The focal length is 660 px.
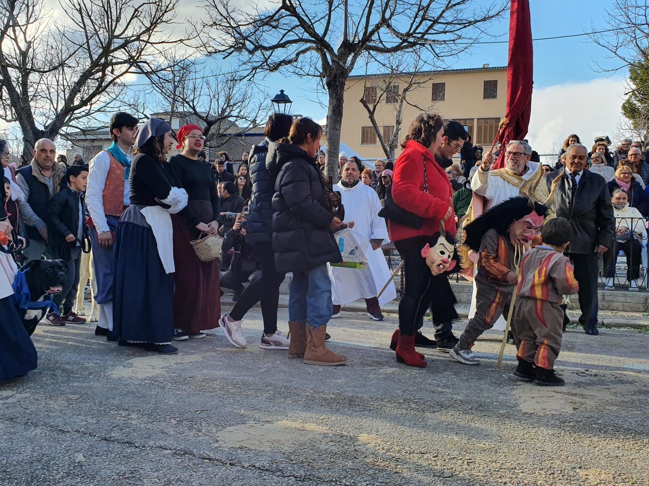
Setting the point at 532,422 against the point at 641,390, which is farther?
the point at 641,390

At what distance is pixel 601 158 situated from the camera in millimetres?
10956

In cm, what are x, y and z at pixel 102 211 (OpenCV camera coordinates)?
(-217, -30, 644)

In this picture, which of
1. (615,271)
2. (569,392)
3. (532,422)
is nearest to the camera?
(532,422)

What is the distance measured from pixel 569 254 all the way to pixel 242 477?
565 cm

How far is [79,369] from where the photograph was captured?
516 cm

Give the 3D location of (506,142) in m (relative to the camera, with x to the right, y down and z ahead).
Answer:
(1.97, -1.09, 7.20)

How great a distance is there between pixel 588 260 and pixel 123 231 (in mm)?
5105

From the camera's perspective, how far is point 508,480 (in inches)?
120

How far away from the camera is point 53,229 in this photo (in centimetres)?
771

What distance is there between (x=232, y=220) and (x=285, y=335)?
4.08m

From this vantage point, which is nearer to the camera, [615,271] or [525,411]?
[525,411]

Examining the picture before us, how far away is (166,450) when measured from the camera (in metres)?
3.37

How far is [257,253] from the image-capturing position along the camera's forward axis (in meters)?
6.09

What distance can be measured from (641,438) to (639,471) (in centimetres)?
55

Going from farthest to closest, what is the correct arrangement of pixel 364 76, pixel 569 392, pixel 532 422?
pixel 364 76
pixel 569 392
pixel 532 422

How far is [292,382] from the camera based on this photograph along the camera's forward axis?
4.83 metres

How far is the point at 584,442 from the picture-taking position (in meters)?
3.64

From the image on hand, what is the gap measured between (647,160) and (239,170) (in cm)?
862

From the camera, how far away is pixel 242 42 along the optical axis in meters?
18.7

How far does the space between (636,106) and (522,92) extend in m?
33.4

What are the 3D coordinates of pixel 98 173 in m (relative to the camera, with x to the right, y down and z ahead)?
(-2.20, -0.68, 6.43)

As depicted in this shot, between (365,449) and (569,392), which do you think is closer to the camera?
(365,449)
